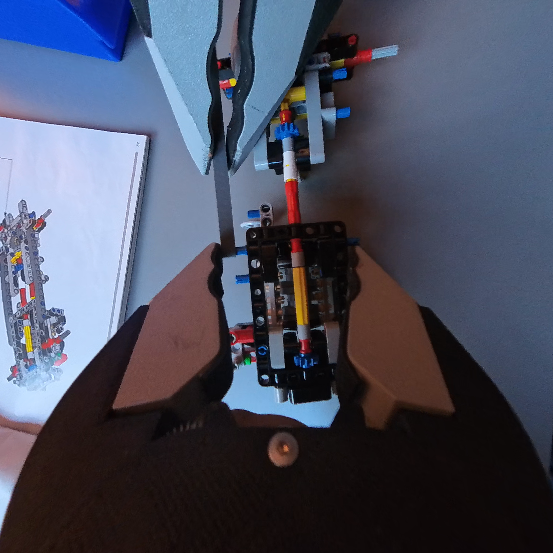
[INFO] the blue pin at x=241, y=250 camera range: 14cm
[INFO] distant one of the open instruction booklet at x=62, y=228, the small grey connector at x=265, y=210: the open instruction booklet
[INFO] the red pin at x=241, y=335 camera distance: 15cm
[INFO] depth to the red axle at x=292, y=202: 14cm
